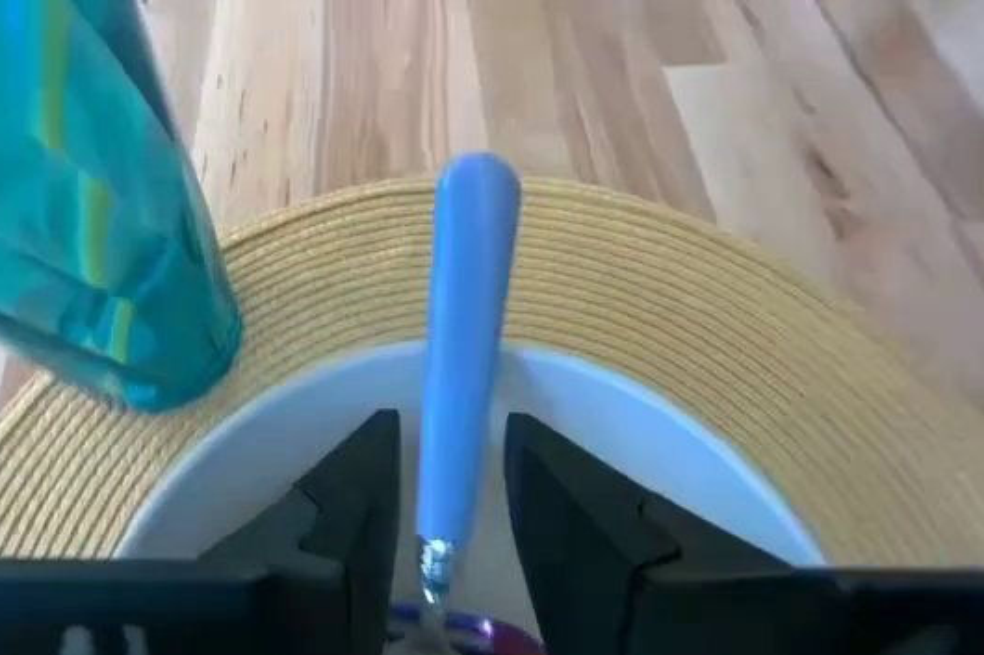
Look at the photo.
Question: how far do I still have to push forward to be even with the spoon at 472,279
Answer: 0.028m

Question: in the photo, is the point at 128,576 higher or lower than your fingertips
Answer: lower

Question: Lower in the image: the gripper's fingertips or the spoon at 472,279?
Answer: the gripper's fingertips

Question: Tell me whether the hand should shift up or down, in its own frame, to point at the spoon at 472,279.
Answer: up

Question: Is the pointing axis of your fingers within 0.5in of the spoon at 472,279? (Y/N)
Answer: N

